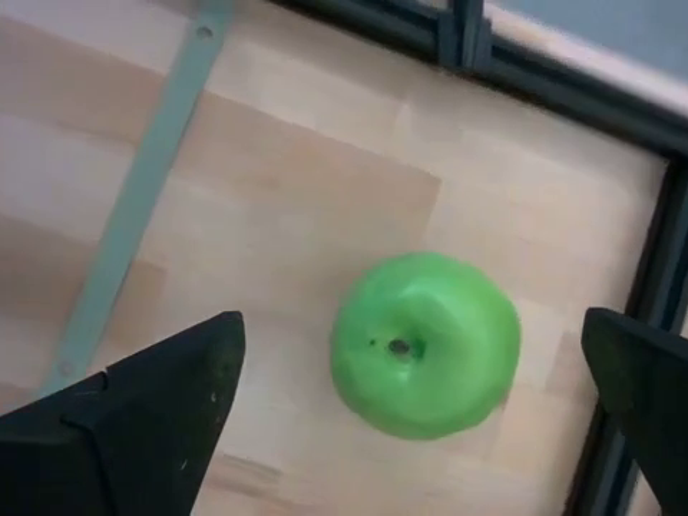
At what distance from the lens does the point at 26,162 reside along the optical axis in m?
0.229

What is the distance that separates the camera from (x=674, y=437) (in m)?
0.075

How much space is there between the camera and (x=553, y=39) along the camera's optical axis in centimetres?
23.3

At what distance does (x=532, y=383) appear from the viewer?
0.775 feet

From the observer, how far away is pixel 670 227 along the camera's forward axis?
0.753 ft

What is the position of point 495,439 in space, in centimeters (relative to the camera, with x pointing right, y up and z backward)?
(7.8, -9.3, -23.5)

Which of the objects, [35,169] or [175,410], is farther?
[35,169]

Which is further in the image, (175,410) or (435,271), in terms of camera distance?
(435,271)

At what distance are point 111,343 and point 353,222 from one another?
0.128 m

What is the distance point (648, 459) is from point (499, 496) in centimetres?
17.6

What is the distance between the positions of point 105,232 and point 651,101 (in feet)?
0.916

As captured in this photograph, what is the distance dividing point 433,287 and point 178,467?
11.0 cm

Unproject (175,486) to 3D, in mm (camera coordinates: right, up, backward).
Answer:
(-28, -38, -81)

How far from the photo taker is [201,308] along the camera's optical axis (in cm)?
23.1

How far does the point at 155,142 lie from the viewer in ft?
0.757

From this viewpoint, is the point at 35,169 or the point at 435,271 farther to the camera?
the point at 35,169

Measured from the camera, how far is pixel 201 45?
232mm
